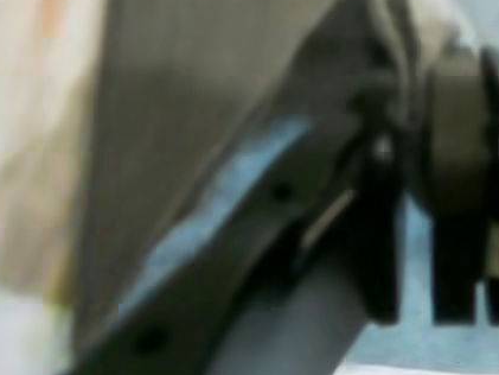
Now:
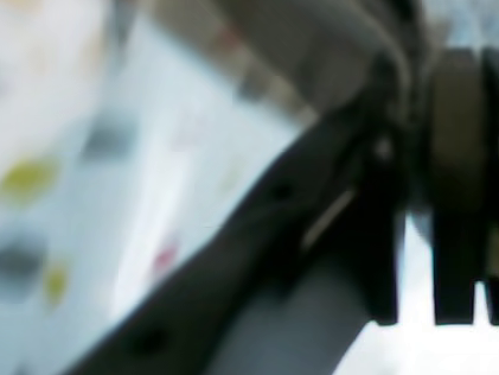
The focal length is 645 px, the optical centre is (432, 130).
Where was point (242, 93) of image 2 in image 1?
hidden
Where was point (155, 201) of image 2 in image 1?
hidden
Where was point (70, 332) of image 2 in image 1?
out of view
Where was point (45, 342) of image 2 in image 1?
out of view
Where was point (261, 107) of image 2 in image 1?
hidden
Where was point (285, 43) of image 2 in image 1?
hidden
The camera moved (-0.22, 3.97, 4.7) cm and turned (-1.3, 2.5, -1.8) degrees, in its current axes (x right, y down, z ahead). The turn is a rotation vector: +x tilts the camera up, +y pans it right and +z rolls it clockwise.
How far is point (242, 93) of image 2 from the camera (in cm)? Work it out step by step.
Match in image 1: hidden, so can't triangulate
Depth by eye ~ 17.8 cm
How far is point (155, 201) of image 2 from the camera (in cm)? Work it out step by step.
Match in image 1: hidden, so can't triangulate
Depth by eye ~ 17.2 cm
